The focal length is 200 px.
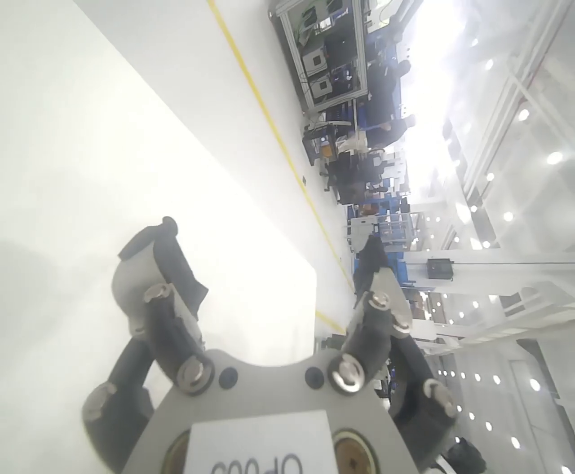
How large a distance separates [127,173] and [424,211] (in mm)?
6619

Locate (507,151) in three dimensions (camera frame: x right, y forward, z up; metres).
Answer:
(4.563, 3.950, 1.655)

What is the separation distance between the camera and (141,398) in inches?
2.89

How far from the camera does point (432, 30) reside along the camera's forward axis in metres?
3.356

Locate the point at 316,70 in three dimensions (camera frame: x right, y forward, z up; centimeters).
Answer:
(53.3, 270.6, 222.5)

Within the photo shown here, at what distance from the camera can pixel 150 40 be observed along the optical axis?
1.056 metres

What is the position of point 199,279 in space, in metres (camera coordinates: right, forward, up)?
(-0.130, 0.338, -0.075)

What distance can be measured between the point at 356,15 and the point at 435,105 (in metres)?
3.278

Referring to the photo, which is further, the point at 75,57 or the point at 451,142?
the point at 451,142

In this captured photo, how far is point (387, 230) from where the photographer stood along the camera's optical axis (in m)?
5.021

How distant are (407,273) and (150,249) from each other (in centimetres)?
631.5

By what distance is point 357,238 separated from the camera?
5220 mm

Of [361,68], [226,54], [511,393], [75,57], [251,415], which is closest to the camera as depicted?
[251,415]

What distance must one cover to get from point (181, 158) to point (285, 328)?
535 mm

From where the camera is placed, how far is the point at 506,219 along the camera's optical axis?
13.844 feet

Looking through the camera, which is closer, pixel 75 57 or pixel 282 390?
pixel 282 390

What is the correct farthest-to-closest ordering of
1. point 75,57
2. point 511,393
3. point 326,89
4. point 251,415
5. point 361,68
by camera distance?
point 511,393 → point 326,89 → point 361,68 → point 75,57 → point 251,415

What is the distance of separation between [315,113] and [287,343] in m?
3.399

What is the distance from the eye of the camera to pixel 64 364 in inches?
7.36

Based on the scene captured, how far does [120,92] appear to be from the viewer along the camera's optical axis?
256mm

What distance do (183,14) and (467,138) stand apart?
6072 millimetres

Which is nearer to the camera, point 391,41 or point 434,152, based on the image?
point 391,41

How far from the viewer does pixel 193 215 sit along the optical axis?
1.122ft
